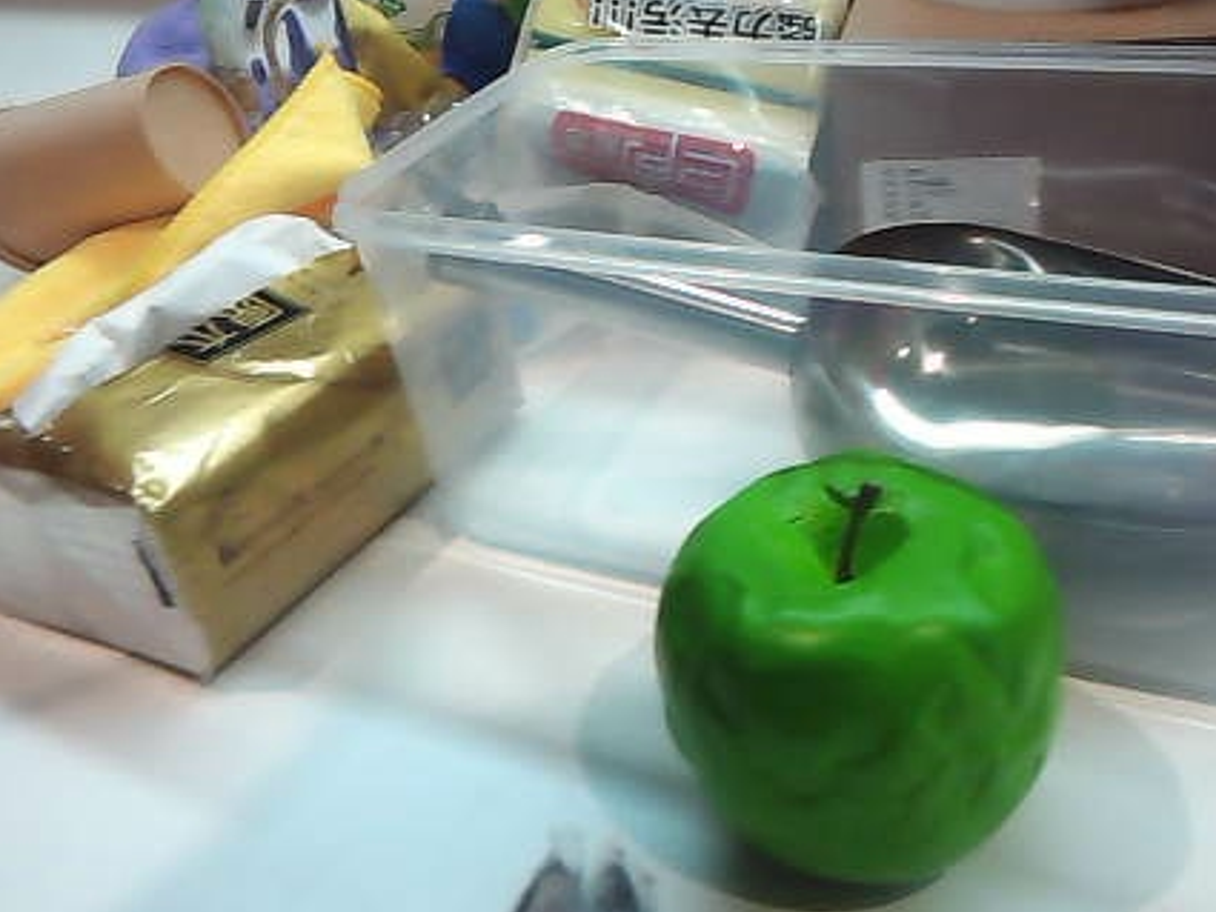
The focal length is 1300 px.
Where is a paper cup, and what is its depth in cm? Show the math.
Position in the image: (47, 172)
Edges: (71, 92), (124, 222)
Size in the image = sqrt((124 - 71)^2 + (222 - 92)^2) = 140 px
True size ≈ 5.3 cm
Depth = focal length * true size / size in the image = 1300 * 5.3 / 140 = 49.2 cm
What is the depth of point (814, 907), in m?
0.258
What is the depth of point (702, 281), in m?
0.276
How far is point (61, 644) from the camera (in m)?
0.355
